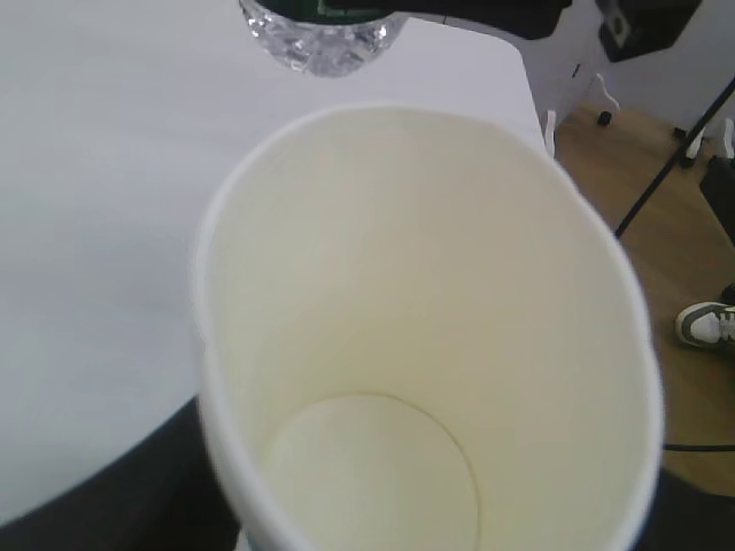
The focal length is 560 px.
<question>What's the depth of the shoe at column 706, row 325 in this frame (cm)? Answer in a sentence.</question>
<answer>It's 130.3 cm away.</answer>
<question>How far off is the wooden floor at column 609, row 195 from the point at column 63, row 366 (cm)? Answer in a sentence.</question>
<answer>That's roughly 165.1 cm.</answer>
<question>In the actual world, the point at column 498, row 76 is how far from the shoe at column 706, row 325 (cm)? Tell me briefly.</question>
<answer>approx 112.7 cm</answer>
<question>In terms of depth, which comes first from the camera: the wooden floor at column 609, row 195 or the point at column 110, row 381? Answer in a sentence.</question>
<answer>The point at column 110, row 381 is in front.</answer>
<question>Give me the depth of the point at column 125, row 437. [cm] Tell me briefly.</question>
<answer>18.1 cm, roughly.</answer>
